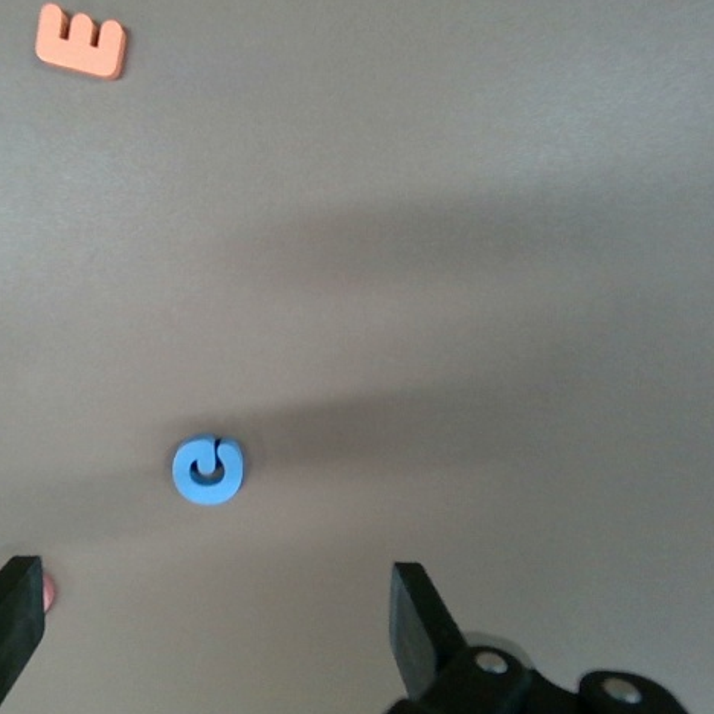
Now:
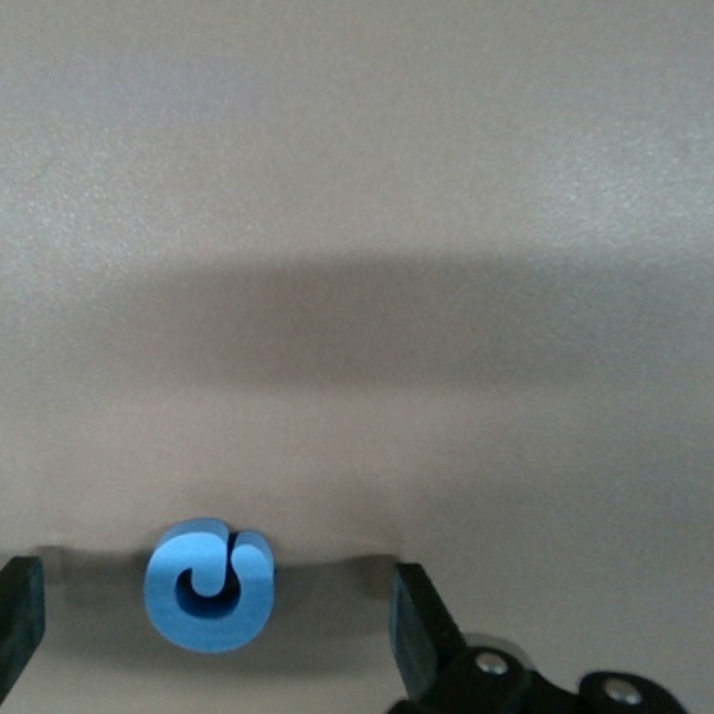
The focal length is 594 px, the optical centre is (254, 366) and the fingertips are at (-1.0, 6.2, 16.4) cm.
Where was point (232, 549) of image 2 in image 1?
[217, 447]
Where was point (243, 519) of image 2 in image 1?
[231, 428]
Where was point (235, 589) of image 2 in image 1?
[221, 469]
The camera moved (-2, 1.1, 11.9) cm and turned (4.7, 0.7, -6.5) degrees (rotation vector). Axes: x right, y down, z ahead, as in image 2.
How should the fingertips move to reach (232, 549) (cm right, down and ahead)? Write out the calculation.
Same point in image 1: (217, 447)
Lens distortion: small
Corrected for the turn = (217, 447) rotated by (-4.7, -0.7, 6.5) degrees = (197, 492)
Shift in y = 492 - 549 = -57 px
Pixels from centre = 492 - 366 = 126 px
Depth = (focal length × move down - pixels from centre × move ahead) / shift = (594 × 1.1 - 126 × 11.9) / (-57) = (653.4 - 1499.4) / (-57) = -846 / (-57) = 14.8 cm
Right of the camera = (x - centre x) × depth / focal length = (232 - 254) × 14.8 / 594 = -0.5 cm
Down from the camera = (y - centre y) × depth / focal length = (549 - 366) × 14.8 / 594 = 4.6 cm
Offset = (right, down, depth) - fingertips = (-0.5, 4.6, 14.8) - (-1.0, 6.2, 16.4) = (0.5, -1.6, -1.6) cm
Is that point where the fingertips would close? maybe
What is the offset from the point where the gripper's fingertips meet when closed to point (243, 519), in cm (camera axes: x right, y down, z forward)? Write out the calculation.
Same point in image 1: (231, 428)
Lens distortion: small
Corrected for the turn = (231, 428) rotated by (-4.7, -0.7, 6.5) degrees = (214, 474)
Shift in y = 474 - 519 = -45 px
Pixels from centre = 474 - 366 = 108 px
Depth = (focal length × move down - pixels from centre × move ahead) / shift = (594 × 1.1 - 108 × 11.9) / (-45) = (653.4 - 1285.2) / (-45) = -631.8 / (-45) = 14.0 cm
Right of the camera = (x - centre x) × depth / focal length = (243 - 254) × 14.0 / 594 = -0.3 cm
Down from the camera = (y - centre y) × depth / focal length = (519 - 366) × 14.0 / 594 = 3.6 cm
Offset = (right, down, depth) - fingertips = (-0.3, 3.6, 14.0) - (-1.0, 6.2, 16.4) = (0.7, -2.6, -2.4) cm
Is that point where the fingertips would close? no
